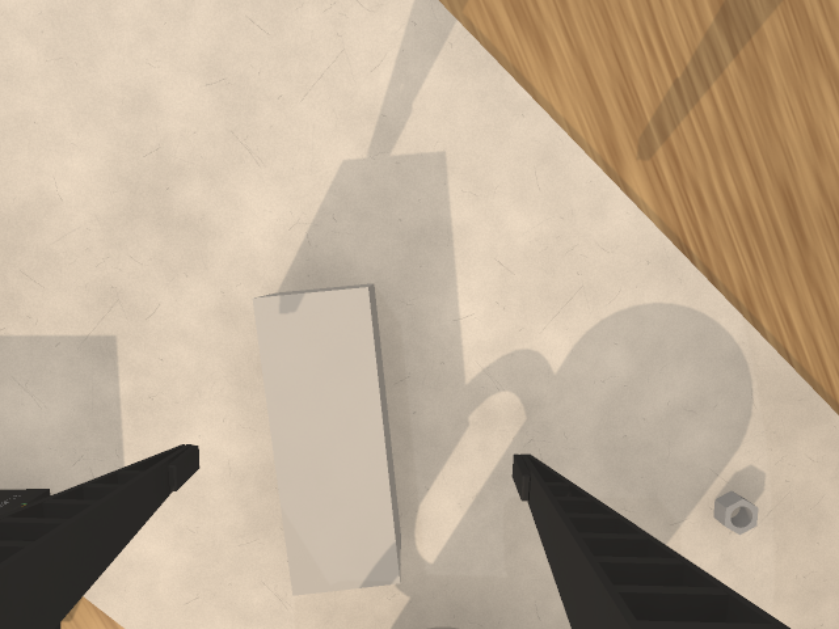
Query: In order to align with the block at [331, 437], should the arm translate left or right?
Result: It's left for the block at [331, 437].
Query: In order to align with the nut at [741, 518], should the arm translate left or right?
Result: It's right for the nut at [741, 518].
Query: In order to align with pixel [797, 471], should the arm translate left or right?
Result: It's right for pixel [797, 471].
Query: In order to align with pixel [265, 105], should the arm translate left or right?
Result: It's left for pixel [265, 105].
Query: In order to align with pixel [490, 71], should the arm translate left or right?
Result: It's right for pixel [490, 71].
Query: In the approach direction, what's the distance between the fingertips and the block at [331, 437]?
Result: The block at [331, 437] is 1.2 inches ahead.
